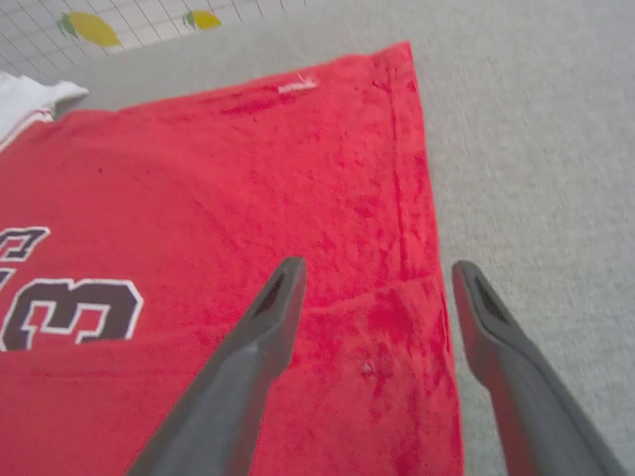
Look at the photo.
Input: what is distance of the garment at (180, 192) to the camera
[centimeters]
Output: 22.6 cm.
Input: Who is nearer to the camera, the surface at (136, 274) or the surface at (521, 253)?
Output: The surface at (521, 253).
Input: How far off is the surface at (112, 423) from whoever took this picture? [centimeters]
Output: 16.7 cm.
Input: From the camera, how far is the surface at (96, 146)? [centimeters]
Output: 26.9 cm.
